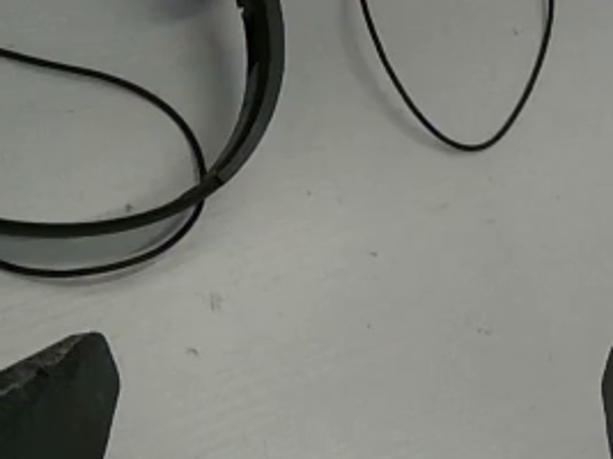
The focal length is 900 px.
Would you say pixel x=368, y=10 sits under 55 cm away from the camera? Yes
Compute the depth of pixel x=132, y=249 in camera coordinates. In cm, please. From the viewpoint of this photo, pixel x=132, y=249 is 32.3 cm away.
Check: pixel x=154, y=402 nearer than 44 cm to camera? Yes
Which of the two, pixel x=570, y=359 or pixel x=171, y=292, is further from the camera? Of pixel x=570, y=359 and pixel x=171, y=292, the one farther from the camera is pixel x=570, y=359.
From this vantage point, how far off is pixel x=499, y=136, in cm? Looking through the camera, pixel x=499, y=136 is about 38.8 cm away.
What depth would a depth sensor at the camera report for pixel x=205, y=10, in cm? Judging by eye, pixel x=205, y=10 is 35.7 cm from the camera.
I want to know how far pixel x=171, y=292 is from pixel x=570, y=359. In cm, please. Going straight from pixel x=171, y=292 to pixel x=570, y=359 covers 17.1 cm.
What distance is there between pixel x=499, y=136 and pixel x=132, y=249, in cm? Between pixel x=499, y=136 and pixel x=132, y=249, the distance is 16.6 cm.
